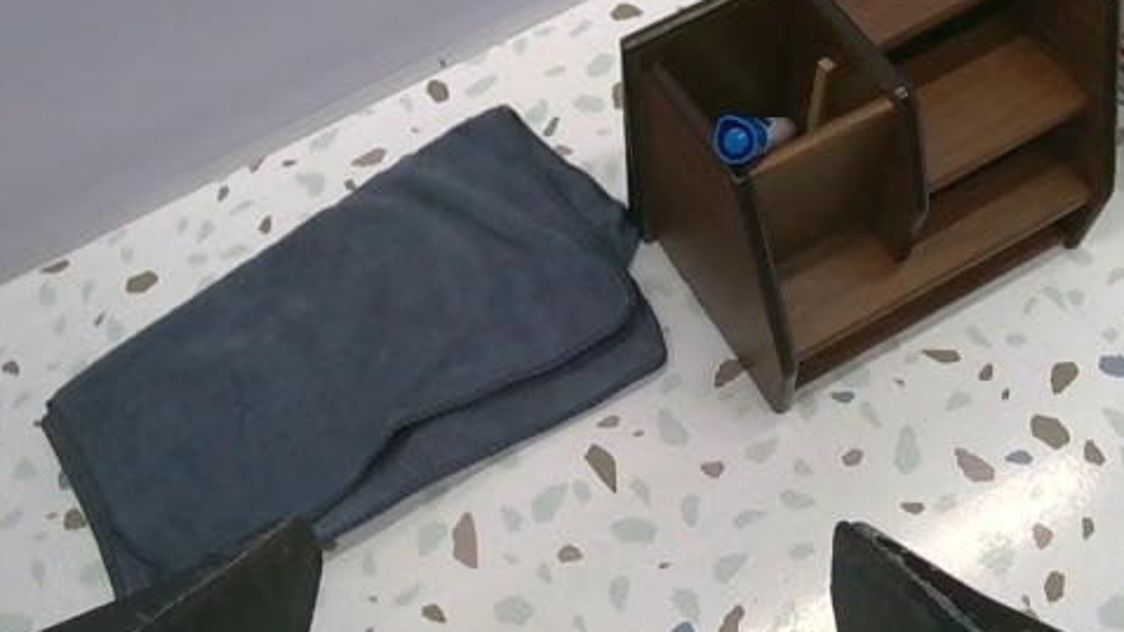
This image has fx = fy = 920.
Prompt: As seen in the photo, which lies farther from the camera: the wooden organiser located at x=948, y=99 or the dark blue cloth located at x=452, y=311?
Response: dark blue cloth

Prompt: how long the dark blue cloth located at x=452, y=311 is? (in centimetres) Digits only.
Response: 31.1

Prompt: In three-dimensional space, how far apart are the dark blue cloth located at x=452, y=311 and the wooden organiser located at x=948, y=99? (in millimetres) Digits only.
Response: 259

